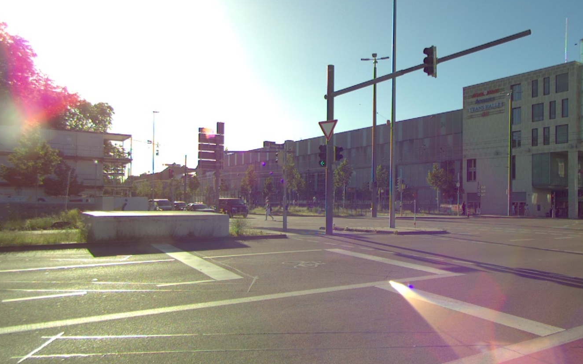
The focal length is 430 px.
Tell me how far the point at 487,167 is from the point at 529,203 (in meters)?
8.53

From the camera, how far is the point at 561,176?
210 ft

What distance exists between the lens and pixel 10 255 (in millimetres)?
9417

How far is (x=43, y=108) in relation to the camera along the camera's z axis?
175ft

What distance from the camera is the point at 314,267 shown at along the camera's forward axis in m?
8.49

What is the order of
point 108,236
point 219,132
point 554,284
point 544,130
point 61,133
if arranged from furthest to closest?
point 544,130 → point 61,133 → point 219,132 → point 108,236 → point 554,284

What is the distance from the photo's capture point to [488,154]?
6953 cm

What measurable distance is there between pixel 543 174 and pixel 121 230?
6512 centimetres

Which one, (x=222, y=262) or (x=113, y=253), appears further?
(x=113, y=253)

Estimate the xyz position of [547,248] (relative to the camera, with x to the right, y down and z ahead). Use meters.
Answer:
(7.36, 1.83, 12.22)

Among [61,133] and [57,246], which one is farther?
[61,133]

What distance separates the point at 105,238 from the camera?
38.8 ft

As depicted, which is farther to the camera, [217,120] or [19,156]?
[217,120]

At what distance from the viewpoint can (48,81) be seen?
51.7 metres

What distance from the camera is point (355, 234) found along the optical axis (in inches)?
609

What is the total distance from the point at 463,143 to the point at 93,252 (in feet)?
237

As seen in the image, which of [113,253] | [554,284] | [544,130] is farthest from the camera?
[544,130]

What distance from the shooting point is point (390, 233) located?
15855 millimetres

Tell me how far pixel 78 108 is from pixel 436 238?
6232 cm

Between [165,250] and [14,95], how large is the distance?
5509cm

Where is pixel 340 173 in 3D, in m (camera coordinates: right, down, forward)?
(5.16, -0.82, 45.37)

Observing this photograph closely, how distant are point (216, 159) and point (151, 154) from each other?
13238mm

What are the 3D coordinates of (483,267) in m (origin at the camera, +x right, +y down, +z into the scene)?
(3.98, 1.70, 8.81)
